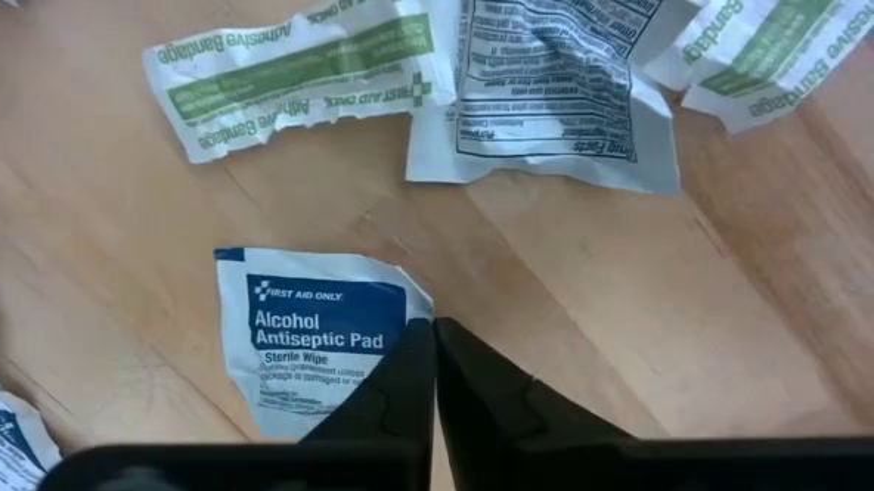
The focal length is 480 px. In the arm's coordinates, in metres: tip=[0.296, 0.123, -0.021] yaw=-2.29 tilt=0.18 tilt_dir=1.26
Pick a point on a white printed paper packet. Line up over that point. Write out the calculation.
White printed paper packet: at (761, 49)
Spot straight below the gripper: (445, 326)
Gap right in the picture ≈ 0.050 m
Gap up in the picture ≈ 0.063 m
Picture right, in the arm's axes = (cos(yaw), sin(yaw)) = (cos(-2.29), sin(-2.29)) = (-0.659, -0.752)
Picture up, in the arm's axes = (-sin(yaw), cos(yaw)) = (0.752, -0.659)
Move = gap right × picture right + gap up × picture up = 0.050 × (-0.659, -0.752) + 0.063 × (0.752, -0.659) = (0.014, -0.079) m
Goal = tip + move = (0.296, 0.123) + (0.014, -0.079) = (0.310, 0.044) m
Length of the move = √(0.014² + (-0.079)²) = 0.080 m
Lined up already (within 0.02 m)? 0.080 ≥ 0.02, so no
